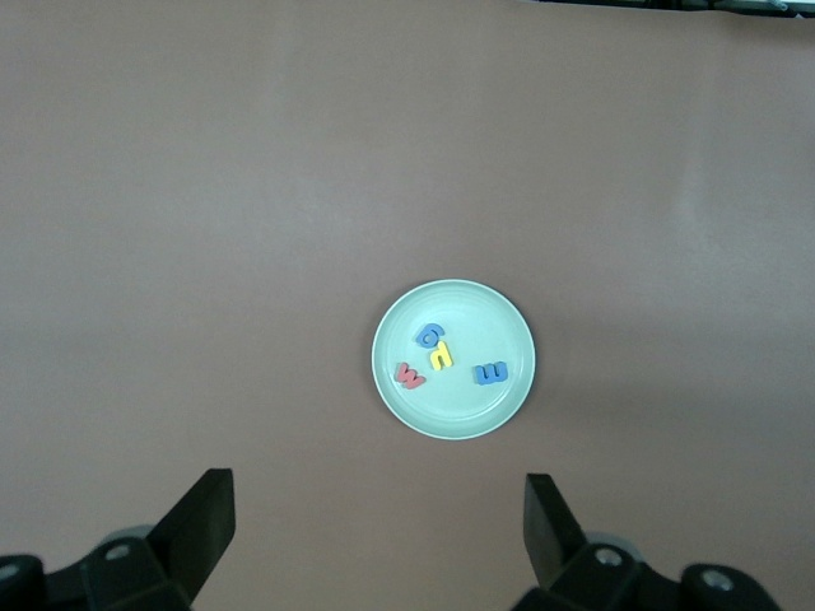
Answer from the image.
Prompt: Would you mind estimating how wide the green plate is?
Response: 199 millimeters

